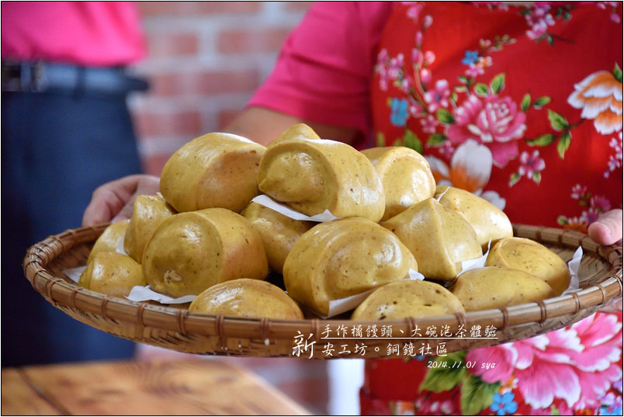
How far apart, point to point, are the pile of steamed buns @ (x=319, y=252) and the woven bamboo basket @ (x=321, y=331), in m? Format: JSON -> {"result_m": 0.098}
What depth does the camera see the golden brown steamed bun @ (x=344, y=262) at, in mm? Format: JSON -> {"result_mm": 809}
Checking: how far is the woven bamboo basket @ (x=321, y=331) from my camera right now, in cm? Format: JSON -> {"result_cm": 72.2}
